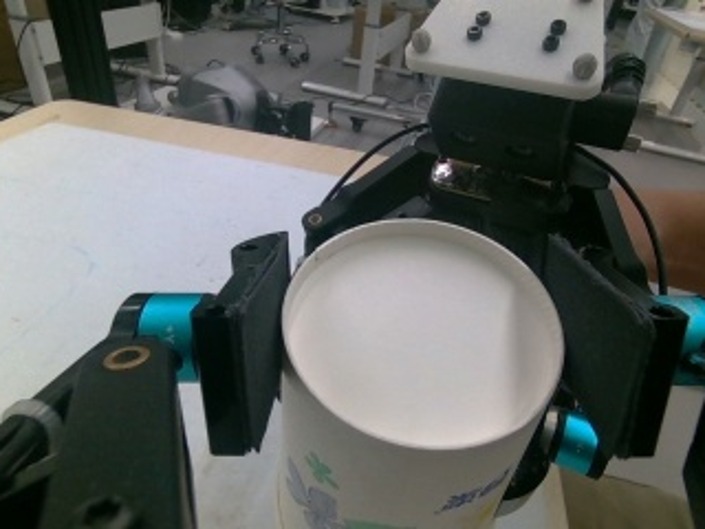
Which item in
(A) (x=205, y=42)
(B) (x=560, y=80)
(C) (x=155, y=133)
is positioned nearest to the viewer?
(B) (x=560, y=80)

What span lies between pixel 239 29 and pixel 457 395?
416.5cm

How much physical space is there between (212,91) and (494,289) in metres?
1.989

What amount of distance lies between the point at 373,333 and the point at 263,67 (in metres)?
3.205

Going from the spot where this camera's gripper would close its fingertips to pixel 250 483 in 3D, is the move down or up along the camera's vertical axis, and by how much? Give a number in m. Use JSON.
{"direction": "down", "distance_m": 0.096}

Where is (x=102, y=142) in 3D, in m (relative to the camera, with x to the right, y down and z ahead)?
(-0.260, -0.127, 0.507)

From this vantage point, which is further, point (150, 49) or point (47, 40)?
point (150, 49)

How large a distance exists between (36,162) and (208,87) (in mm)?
1571

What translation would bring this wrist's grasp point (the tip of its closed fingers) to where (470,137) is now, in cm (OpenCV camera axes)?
(2.3, -4.7, 3.6)

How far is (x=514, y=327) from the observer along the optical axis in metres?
0.088

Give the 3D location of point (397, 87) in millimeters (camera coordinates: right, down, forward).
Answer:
(277, -1081, 2902)

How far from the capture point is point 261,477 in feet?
0.751

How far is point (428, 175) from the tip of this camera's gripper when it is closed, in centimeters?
8.0

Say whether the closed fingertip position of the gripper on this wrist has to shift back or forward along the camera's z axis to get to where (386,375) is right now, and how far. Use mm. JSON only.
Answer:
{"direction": "back", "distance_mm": 32}

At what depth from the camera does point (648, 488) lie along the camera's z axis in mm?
340

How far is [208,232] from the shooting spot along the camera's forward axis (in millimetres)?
390

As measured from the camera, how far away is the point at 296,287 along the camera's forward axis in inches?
3.65

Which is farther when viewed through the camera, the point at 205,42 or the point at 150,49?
the point at 205,42

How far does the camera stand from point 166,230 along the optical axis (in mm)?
388

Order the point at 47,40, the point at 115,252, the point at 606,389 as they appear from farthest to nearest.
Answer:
the point at 47,40 > the point at 115,252 > the point at 606,389

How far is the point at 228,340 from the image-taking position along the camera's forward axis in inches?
2.93

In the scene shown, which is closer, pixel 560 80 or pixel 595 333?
pixel 595 333

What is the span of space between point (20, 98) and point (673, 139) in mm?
3489

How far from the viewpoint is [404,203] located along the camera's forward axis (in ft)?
0.572

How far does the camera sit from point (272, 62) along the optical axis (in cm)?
310.4

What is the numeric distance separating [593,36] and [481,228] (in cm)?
6.9

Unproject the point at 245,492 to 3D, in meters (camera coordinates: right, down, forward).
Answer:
(-0.049, 0.106, 0.223)
